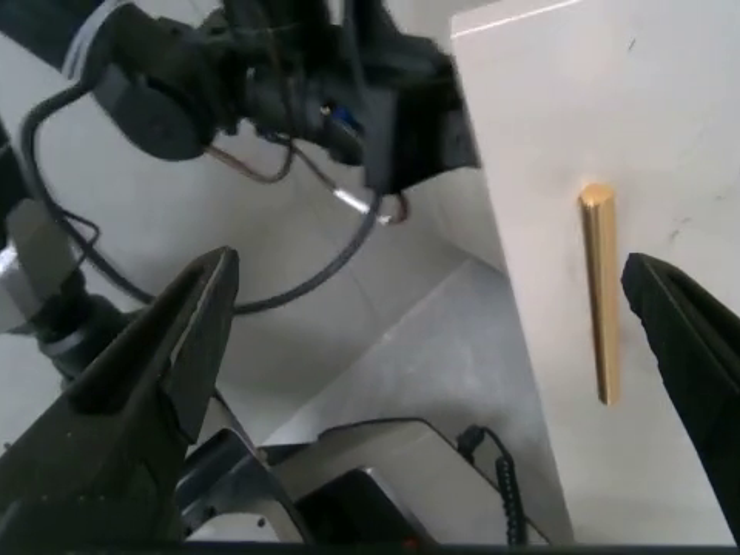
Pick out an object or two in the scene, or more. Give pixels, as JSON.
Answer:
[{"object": "brass handle", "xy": [597, 293]}]

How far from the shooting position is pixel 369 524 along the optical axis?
0.668m

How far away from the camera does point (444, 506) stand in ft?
2.135

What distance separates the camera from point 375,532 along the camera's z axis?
0.659m

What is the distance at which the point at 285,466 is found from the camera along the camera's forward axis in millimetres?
756
